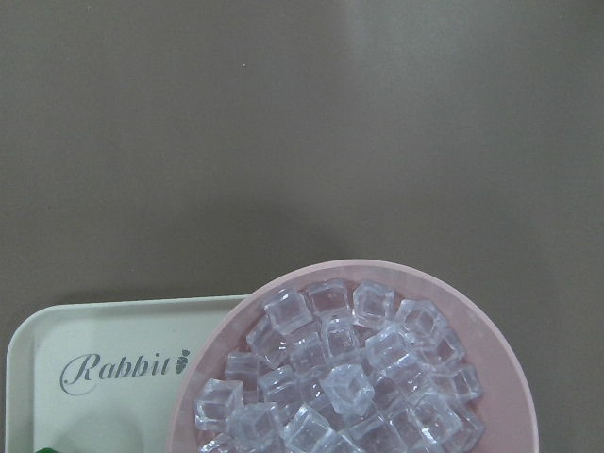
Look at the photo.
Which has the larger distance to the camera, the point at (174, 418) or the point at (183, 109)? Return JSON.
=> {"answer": "point at (183, 109)"}
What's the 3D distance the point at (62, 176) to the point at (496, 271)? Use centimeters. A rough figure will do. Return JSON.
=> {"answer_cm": 34}
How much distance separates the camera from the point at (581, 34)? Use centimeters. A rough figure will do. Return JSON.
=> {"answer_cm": 39}
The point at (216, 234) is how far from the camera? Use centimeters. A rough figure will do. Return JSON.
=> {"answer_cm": 33}
